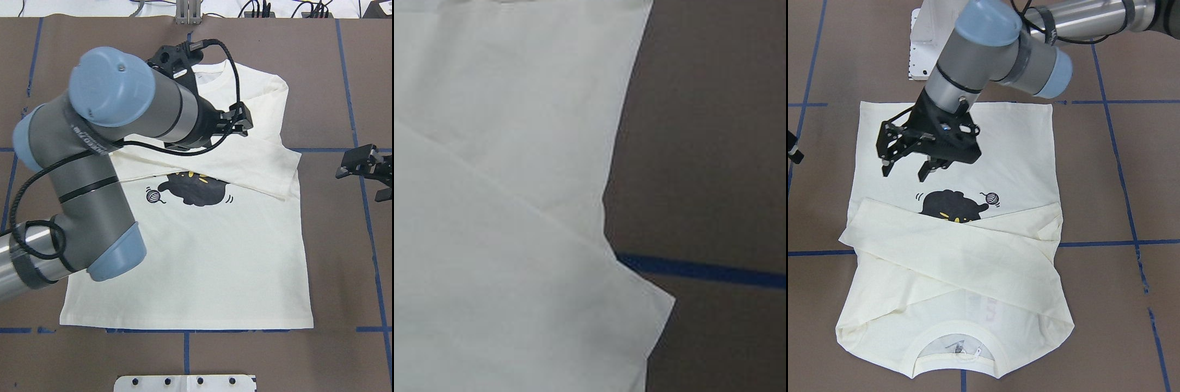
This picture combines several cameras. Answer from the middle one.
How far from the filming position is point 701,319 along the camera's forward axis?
18.35 inches

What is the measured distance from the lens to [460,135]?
386 mm

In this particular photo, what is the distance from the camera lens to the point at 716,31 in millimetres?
512

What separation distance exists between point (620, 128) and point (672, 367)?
14.3cm

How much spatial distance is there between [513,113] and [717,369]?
0.657 ft

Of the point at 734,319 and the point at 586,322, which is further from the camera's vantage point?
the point at 734,319

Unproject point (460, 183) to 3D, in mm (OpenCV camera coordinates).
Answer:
(-67, -6, 381)

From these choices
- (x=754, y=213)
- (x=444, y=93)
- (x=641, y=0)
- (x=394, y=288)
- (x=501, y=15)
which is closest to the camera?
(x=394, y=288)

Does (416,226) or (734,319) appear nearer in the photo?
(416,226)

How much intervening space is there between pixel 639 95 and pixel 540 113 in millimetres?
78

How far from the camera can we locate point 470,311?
37.2 cm

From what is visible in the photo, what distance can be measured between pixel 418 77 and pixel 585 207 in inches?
4.69

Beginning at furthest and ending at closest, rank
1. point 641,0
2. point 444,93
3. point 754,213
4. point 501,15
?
point 754,213 > point 641,0 > point 501,15 > point 444,93

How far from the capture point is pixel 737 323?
19.00 inches

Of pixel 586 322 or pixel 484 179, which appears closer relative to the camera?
pixel 484 179

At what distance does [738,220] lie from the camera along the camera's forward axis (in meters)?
0.50

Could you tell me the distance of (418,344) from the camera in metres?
0.35

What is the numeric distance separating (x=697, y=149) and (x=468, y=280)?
186 mm

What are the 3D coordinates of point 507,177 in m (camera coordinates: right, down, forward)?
(-0.045, -0.010, 0.397)

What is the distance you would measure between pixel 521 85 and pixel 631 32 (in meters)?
0.09

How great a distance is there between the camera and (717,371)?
1.532 feet

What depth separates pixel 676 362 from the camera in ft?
1.48

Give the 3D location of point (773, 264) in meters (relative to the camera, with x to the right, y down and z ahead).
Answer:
(0.121, 0.045, 0.509)
